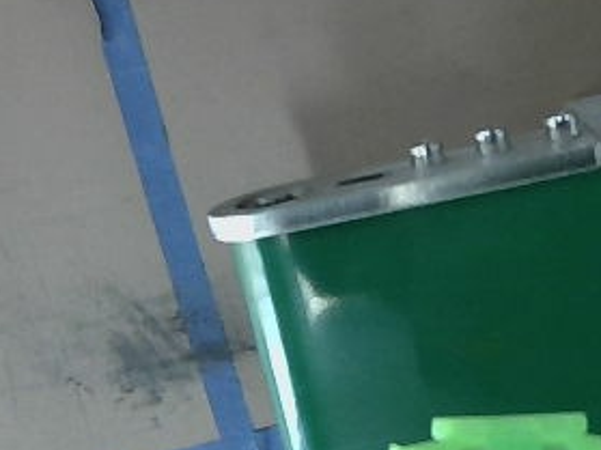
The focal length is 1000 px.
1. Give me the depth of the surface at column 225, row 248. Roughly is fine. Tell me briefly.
28 cm, roughly.
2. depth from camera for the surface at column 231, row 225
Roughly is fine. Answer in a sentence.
I'd say 21 cm.
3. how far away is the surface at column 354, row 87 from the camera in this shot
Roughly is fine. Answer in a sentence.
It's roughly 27 cm from the lens.
